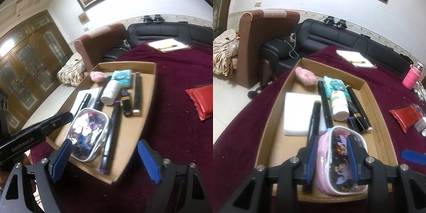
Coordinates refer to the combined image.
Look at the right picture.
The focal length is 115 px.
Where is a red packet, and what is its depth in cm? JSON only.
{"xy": [407, 117], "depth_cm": 30.8}
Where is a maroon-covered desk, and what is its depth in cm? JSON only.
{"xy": [370, 75], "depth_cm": 49.4}
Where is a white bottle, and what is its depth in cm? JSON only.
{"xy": [339, 104], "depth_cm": 21.4}
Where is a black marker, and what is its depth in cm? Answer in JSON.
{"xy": [314, 120], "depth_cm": 17.0}
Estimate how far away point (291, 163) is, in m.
0.072
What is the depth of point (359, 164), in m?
0.072
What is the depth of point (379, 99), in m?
0.369
